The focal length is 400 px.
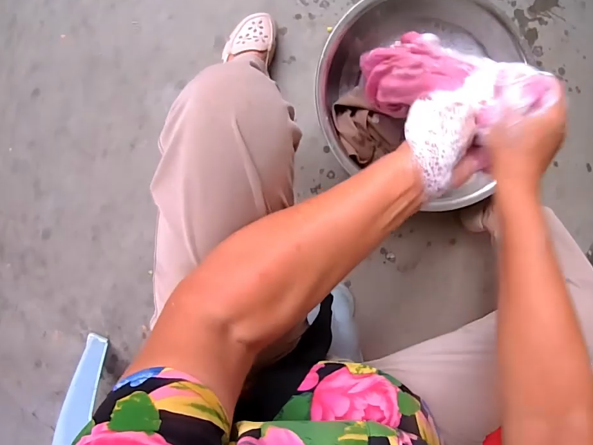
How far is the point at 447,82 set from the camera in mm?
313

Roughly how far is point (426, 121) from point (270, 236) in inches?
5.93

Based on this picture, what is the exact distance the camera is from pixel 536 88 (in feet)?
0.876

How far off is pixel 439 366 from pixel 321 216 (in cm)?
28.3

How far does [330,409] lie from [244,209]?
18.0 centimetres

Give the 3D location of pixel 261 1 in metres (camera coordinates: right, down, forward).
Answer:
(-0.085, -0.383, 0.619)

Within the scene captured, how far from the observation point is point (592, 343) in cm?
33.5

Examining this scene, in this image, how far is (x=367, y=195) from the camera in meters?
0.293

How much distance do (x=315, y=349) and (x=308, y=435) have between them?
169 mm

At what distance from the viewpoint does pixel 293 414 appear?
0.310 metres

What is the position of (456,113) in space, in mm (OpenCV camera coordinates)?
(121, -89, 288)

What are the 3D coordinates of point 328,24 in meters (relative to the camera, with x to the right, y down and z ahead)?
(0.035, -0.345, 0.636)

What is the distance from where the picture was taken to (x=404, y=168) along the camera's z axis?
11.67 inches

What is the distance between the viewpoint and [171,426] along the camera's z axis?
0.174m

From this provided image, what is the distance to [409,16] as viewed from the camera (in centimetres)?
63.7

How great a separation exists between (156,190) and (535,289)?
0.303 m

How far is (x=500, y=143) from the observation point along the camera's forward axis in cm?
28.5

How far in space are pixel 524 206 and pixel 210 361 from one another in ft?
0.837
